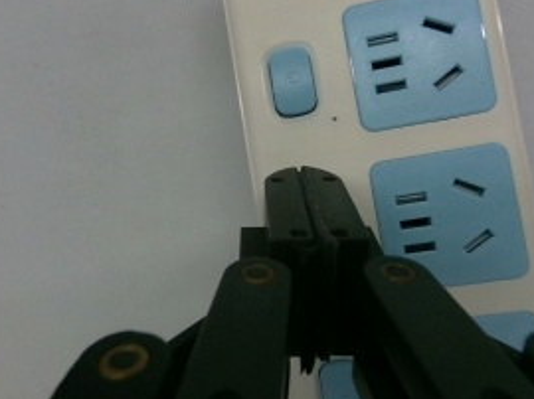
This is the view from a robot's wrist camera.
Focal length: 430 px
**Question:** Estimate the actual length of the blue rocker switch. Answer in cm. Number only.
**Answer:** 1.9

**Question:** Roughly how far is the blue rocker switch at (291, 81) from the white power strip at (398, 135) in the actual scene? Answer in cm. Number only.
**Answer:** 3.1

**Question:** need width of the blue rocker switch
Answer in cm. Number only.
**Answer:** 1.1

